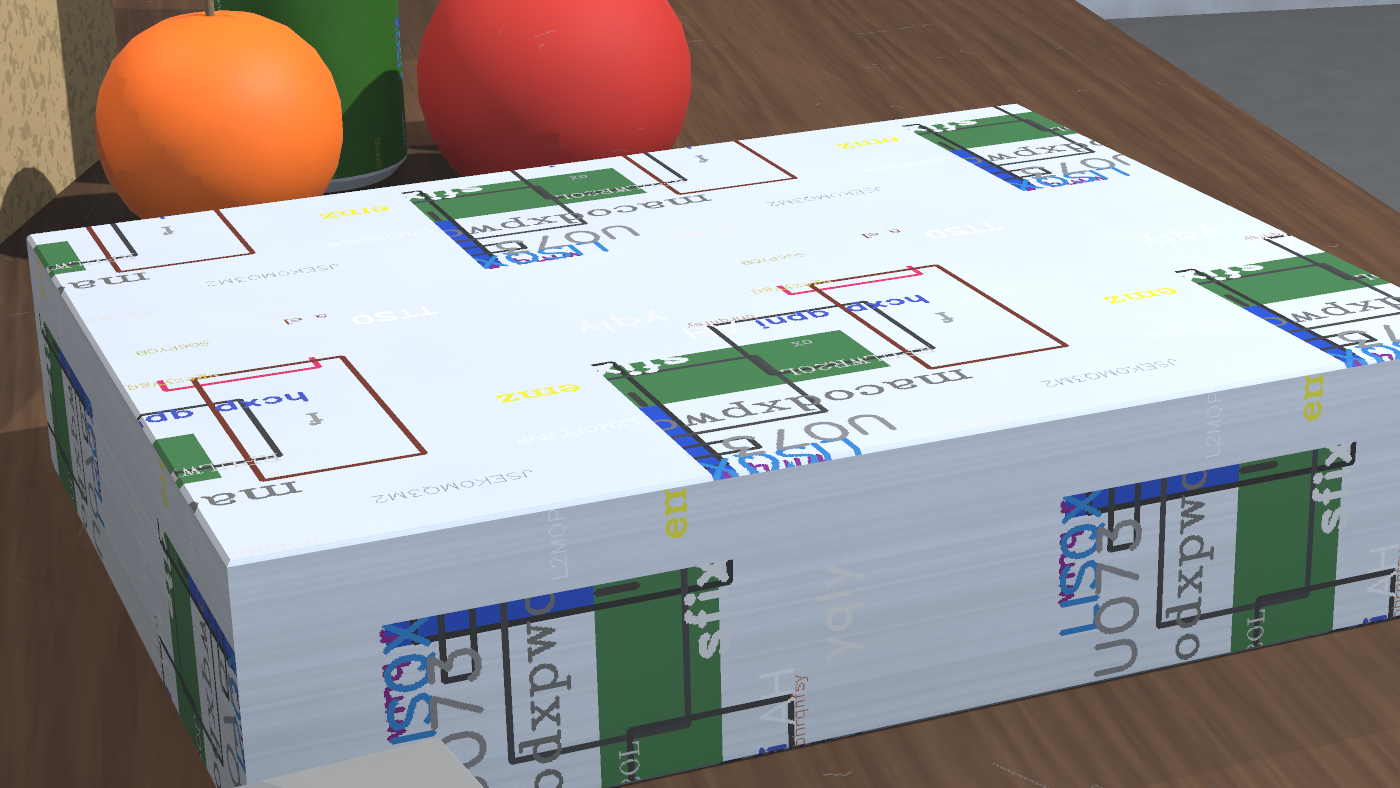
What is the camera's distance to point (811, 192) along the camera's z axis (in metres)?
0.605

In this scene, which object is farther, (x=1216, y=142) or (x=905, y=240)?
(x=1216, y=142)

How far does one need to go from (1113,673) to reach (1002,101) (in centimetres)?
40.9

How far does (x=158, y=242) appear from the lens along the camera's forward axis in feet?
1.911

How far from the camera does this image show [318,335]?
20.66 inches

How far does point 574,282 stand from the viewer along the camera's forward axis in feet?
1.807

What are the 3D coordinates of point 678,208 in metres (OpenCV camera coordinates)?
(-0.005, -0.040, 0.596)

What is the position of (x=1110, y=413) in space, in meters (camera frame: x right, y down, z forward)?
(0.071, 0.003, 0.481)

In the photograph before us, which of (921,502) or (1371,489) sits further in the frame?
(1371,489)

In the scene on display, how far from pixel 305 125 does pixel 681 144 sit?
14.6cm

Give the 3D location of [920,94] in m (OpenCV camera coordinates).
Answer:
(0.071, -0.096, 0.893)

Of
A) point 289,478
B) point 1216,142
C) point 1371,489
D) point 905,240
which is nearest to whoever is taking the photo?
point 289,478

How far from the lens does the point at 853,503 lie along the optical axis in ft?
1.531

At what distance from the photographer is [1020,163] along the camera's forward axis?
62.3cm

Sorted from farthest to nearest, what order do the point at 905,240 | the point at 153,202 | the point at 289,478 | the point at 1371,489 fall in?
the point at 153,202, the point at 905,240, the point at 1371,489, the point at 289,478

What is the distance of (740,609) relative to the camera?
1.525ft

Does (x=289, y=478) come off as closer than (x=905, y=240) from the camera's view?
Yes

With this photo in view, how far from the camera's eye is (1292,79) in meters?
3.986

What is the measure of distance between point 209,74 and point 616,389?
272 mm

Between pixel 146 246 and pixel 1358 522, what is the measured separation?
0.253 m

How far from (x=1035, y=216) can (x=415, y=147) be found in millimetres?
309

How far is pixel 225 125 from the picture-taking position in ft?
2.378

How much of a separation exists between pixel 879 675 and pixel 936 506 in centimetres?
3.2
